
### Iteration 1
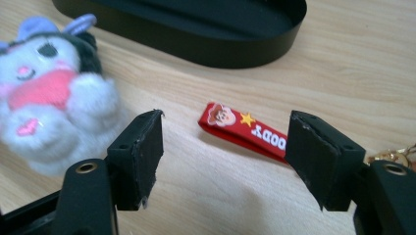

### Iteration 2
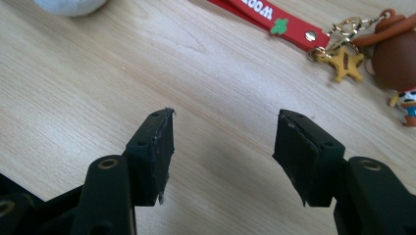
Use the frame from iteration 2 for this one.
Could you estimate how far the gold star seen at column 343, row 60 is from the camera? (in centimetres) About 14.2 cm.
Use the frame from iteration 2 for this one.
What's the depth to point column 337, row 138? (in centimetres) About 13.9 cm.
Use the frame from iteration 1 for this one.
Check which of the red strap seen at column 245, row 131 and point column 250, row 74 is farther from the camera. Point column 250, row 74.
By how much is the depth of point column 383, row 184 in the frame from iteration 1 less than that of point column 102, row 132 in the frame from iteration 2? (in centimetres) 7.9 cm.
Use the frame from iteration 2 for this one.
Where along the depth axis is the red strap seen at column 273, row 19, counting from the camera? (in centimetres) About 14.7 cm.
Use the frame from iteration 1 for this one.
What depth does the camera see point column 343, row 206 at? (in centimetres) About 7.1 cm.
